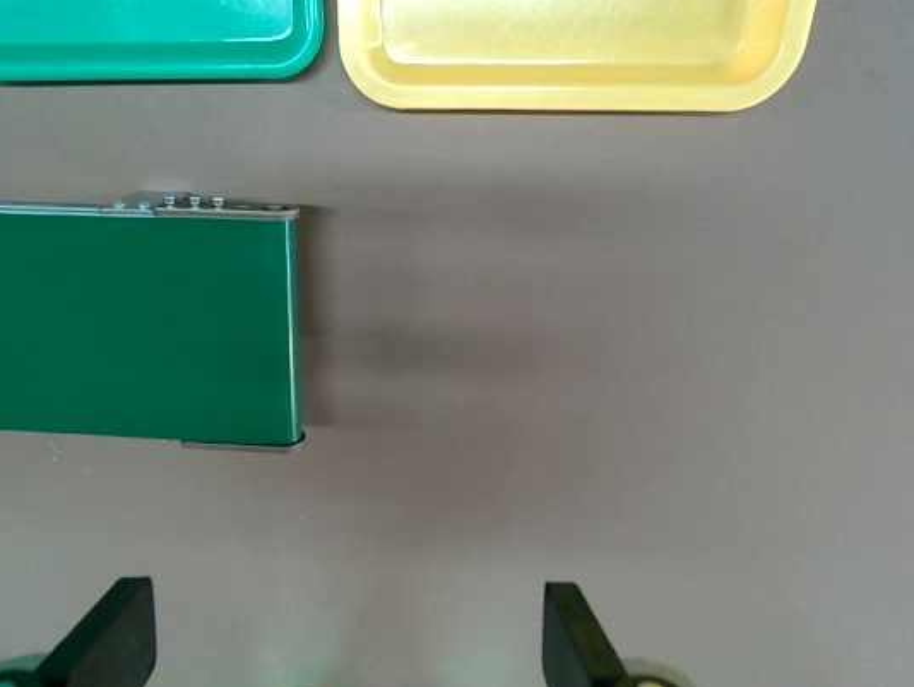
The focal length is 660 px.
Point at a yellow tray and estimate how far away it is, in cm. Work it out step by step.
Location: (687, 28)
Edge pixels: (339, 27), (808, 27)
Span in pixels = 808 - 339 = 469 px
Real span: about 26.7 cm
Distance from the camera = focal length * real span / span in pixels = 660 * 26.7 / 469 = 37.6 cm
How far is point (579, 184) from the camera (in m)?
0.433
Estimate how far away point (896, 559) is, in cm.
53.8
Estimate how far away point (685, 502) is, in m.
0.526
